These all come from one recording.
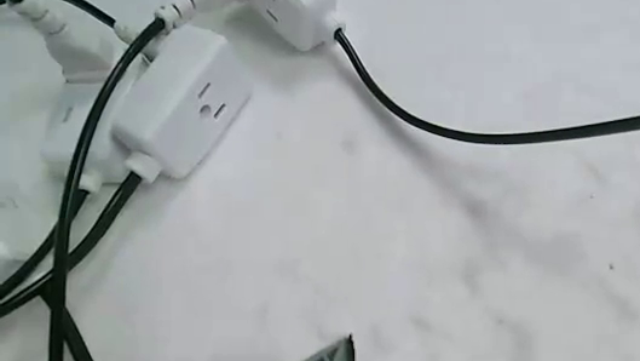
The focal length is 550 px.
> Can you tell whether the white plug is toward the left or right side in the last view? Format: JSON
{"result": "left"}
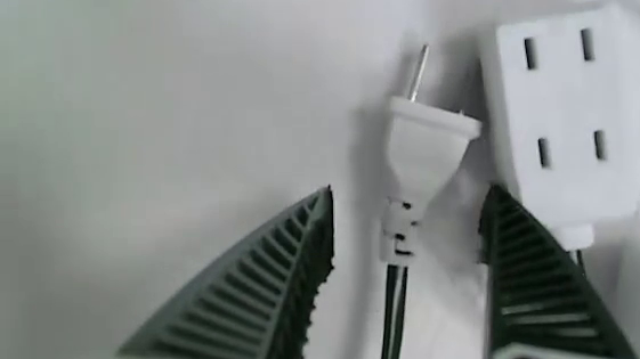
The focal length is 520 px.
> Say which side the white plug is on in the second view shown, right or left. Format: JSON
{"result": "right"}
